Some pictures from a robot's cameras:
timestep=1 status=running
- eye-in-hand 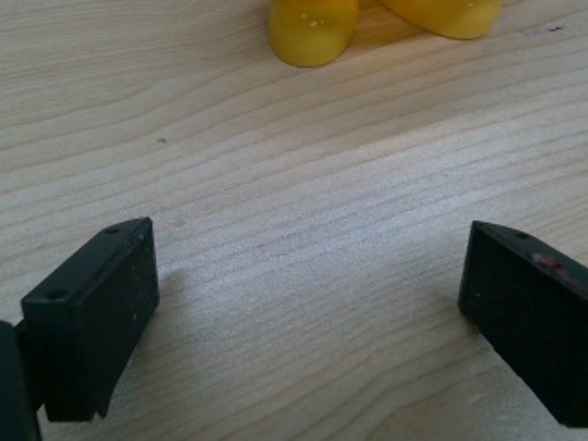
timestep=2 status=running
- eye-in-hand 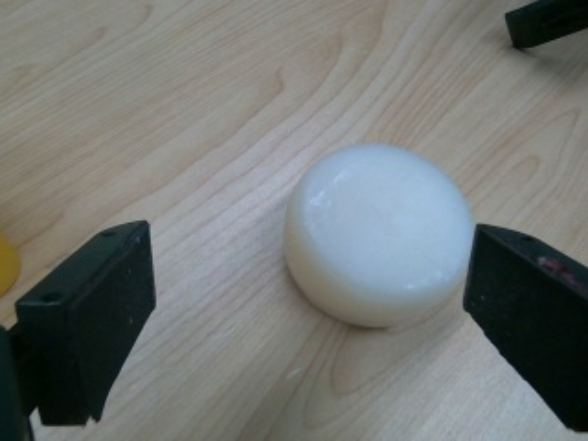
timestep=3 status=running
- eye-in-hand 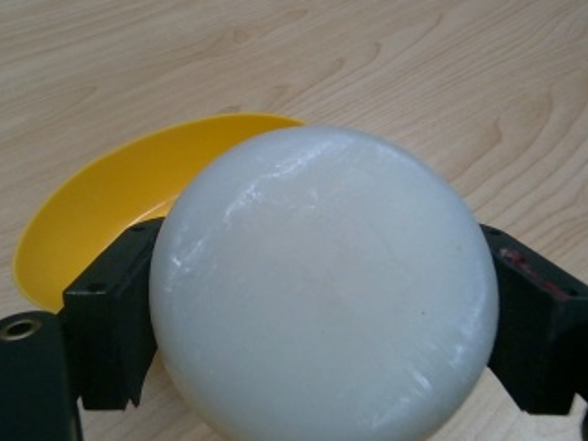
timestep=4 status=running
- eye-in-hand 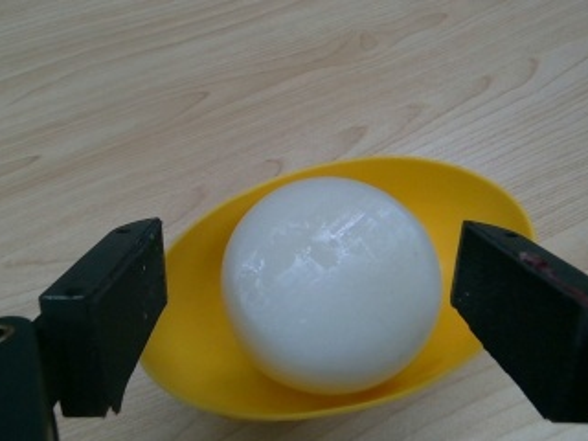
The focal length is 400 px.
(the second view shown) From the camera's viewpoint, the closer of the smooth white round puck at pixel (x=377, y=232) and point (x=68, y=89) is the smooth white round puck at pixel (x=377, y=232).
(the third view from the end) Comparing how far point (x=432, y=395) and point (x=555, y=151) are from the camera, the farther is point (x=555, y=151).
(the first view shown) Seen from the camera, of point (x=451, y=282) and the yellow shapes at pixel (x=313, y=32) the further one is the yellow shapes at pixel (x=313, y=32).
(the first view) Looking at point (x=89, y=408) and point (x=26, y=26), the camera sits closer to point (x=89, y=408).
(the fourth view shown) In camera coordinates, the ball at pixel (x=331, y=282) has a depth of 11.1 cm.
